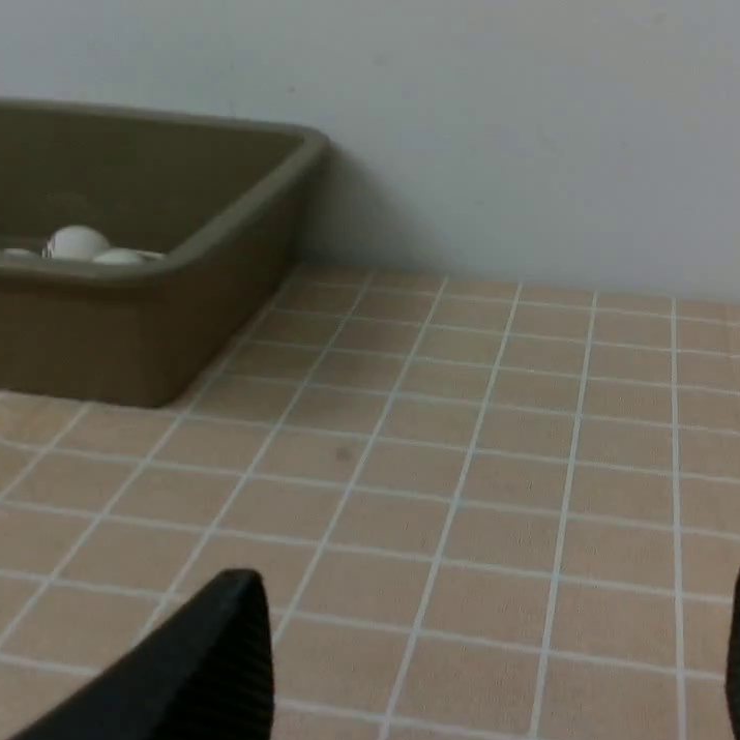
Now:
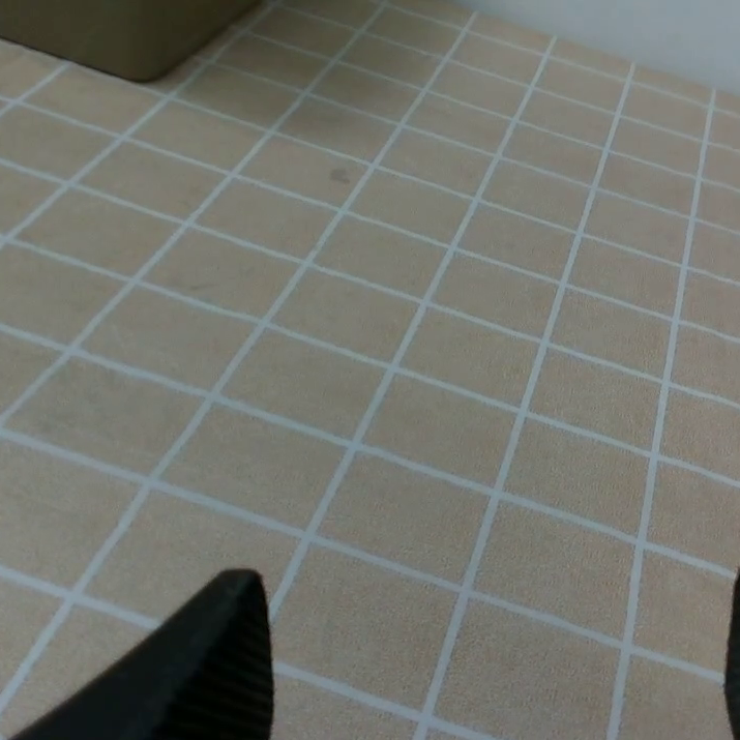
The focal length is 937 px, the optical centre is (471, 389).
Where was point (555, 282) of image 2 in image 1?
[556, 514]
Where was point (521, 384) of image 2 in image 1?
[538, 624]
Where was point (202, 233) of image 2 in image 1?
[224, 536]
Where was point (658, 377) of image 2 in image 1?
[670, 590]
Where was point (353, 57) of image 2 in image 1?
[342, 341]
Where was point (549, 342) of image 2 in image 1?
[559, 575]
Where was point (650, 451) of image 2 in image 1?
[674, 669]
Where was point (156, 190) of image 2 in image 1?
[179, 505]
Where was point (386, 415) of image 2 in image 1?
[414, 682]
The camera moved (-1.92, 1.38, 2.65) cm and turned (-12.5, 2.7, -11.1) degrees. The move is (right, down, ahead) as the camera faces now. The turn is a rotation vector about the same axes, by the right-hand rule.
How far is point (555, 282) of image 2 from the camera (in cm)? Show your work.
Match in image 1: (556, 514)
Lens distortion: small
Without the rotation = (556, 514) rotated by (12.5, -2.7, 11.1) degrees = (506, 319)
Parallax in x = 506 − 555 = -49 px
Pixels from centre = 506 − 471 = 35 px
Depth = (focal length × move right − pixels from centre × move ahead) / parallax = (937 × (-1.92) − 35 × 2.65) / (-49) = (-1799.04 − 92.75) / (-49) = -1891.79 / (-49) = 38.6 cm
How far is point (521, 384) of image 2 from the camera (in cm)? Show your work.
Match in image 1: (538, 624)
Lens distortion: small
Without the rotation = (538, 624) rotated by (12.5, -2.7, 11.1) degrees = (467, 420)
Parallax in x = 467 − 521 = -54 px
Pixels from centre = 467 − 471 = -4 px
Depth = (focal length × move right − pixels from centre × move ahead) / parallax = (937 × (-1.92) − (-4) × 2.65) / (-54) = (-1799.04 − (-10.6)) / (-54) = -1788.44 / (-54) = 33.1 cm
